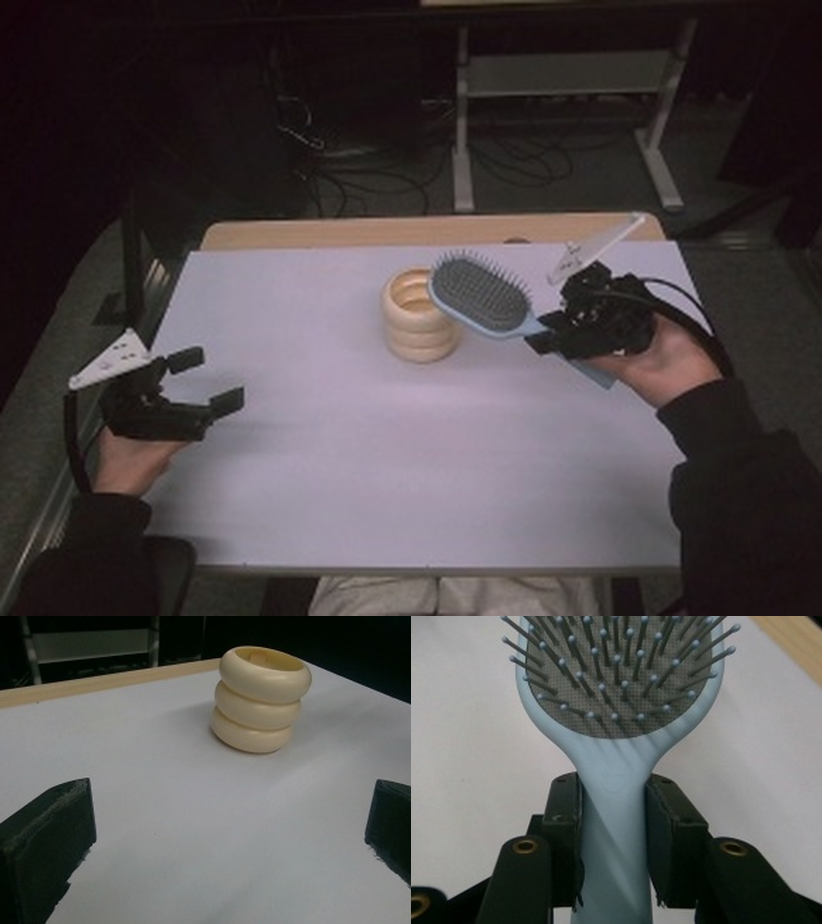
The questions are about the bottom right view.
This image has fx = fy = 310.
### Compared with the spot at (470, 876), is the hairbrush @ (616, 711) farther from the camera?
No

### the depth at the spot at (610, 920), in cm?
8.2 cm

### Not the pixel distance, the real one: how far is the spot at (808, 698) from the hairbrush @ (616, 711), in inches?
13.0 in

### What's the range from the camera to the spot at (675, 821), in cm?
7.3 cm

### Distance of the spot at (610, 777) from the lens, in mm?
93 mm

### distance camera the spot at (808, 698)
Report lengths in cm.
35.0 cm

